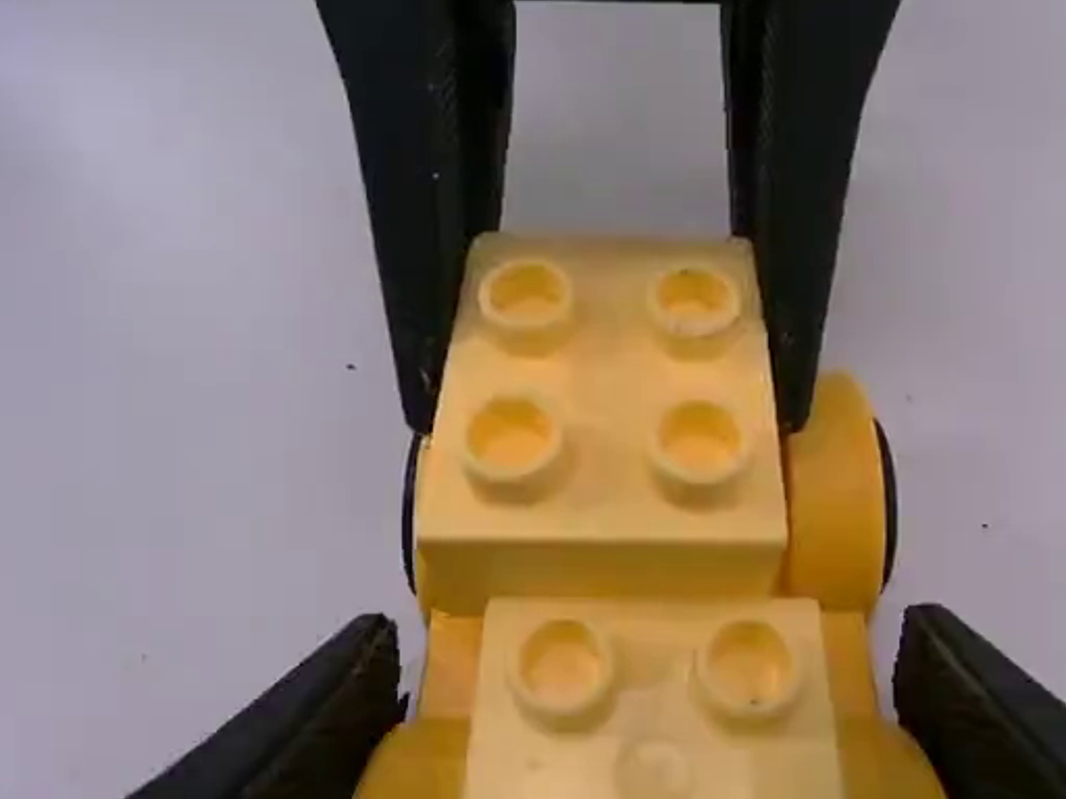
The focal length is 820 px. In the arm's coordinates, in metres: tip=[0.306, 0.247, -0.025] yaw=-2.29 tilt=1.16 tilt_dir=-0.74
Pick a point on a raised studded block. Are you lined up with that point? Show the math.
Raised studded block: at (596, 475)
Where the gripper would land if it went straight down: (658, 658)
Gap right in the image ≈ -0.006 m
Gap up in the image ≈ 0.005 m
Image right, in the arm's axes = (cos(yaw), sin(yaw)) = (cos(-2.29), sin(-2.29)) = (-0.659, -0.752)
Image up, in the arm's axes = (-sin(yaw), cos(yaw)) = (0.752, -0.659)
Move = gap right * image right + gap up * image up = -0.006 * (-0.659, -0.752) + 0.005 * (0.752, -0.659) = (0.008, 0.001) m
New position = tip + move = (0.306, 0.247) + (0.008, 0.001) = (0.314, 0.248) m
Length of the move = sqrt(0.008^2 + 0.001^2) = 0.008 m
Lined up (within 0.02 m)? 0.008 < 0.02, so yes
